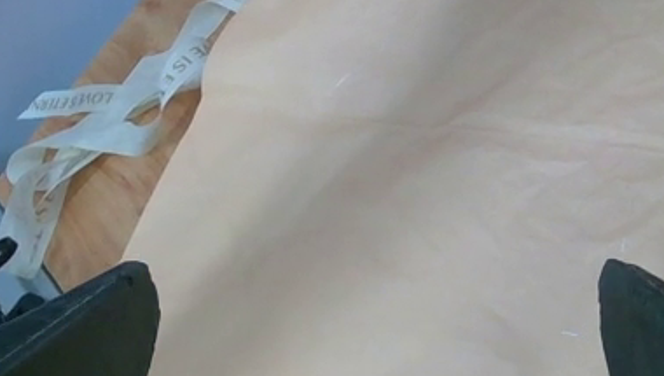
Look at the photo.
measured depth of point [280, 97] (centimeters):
48.6
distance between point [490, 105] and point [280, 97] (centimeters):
14.7
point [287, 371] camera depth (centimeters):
39.6
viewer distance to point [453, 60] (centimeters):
42.6
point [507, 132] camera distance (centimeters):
38.7
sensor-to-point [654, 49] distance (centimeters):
36.1
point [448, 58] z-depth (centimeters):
42.9
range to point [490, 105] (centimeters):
39.9
